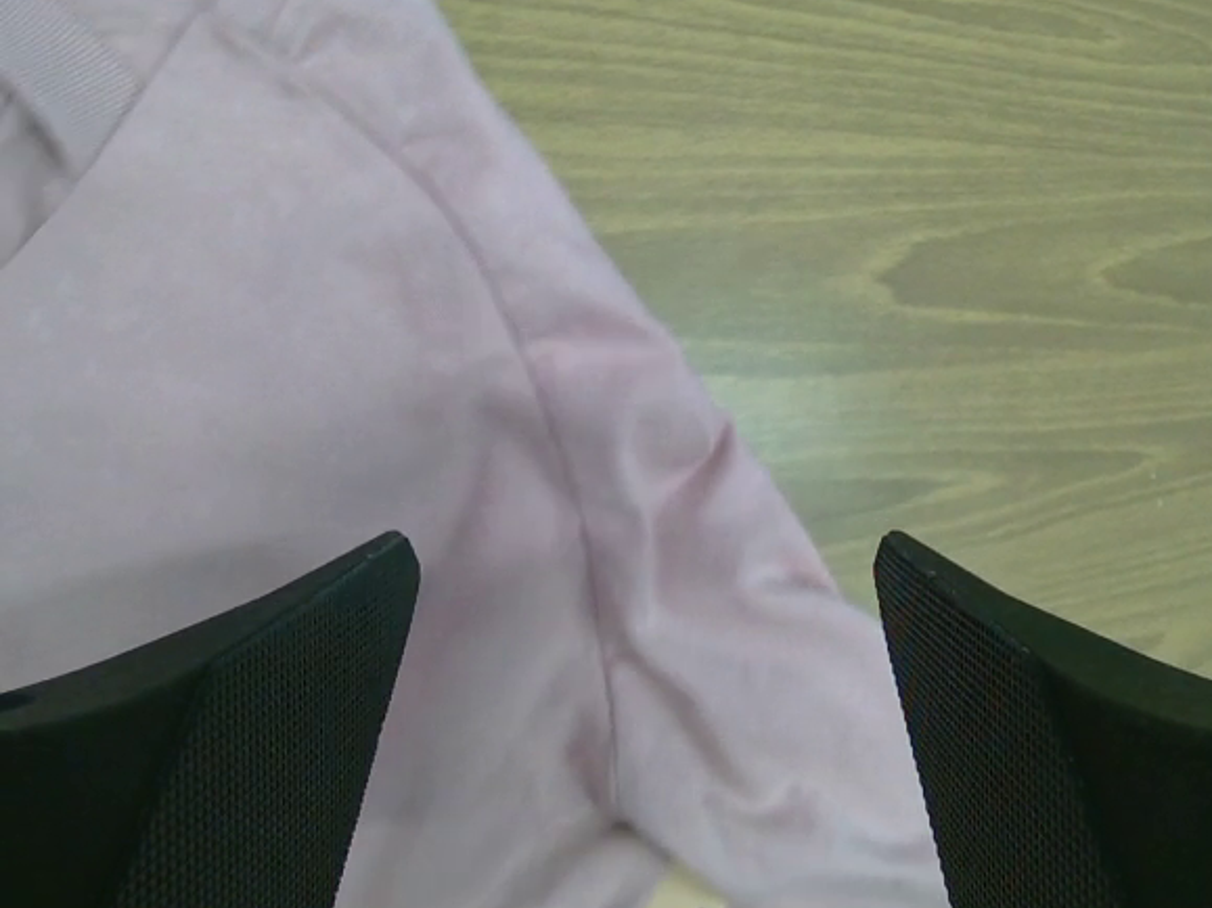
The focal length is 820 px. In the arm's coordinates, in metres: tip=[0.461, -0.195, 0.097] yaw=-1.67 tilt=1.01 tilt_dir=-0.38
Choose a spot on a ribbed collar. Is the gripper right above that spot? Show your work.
Ribbed collar: pixel (65, 51)
Where the gripper would land: (530, 536)
Gap right in the picture ≈ -0.109 m
Gap up in the picture ≈ 0.110 m
Picture right, in the arm's axes = (cos(yaw), sin(yaw)) = (cos(-1.67), sin(-1.67)) = (-0.099, -0.995)
Picture up, in the arm's axes = (-sin(yaw), cos(yaw)) = (0.995, -0.099)
Move = gap right * picture right + gap up * picture up = -0.109 * (-0.099, -0.995) + 0.110 * (0.995, -0.099) = (0.120, 0.098) m
Target = tip + move = (0.461, -0.195) + (0.120, 0.098) = (0.581, -0.097) m
Distance to move = sqrt(0.120^2 + 0.098^2) = 0.155 m
Lined up (within 0.02 m)? 0.155 >= 0.02, so no
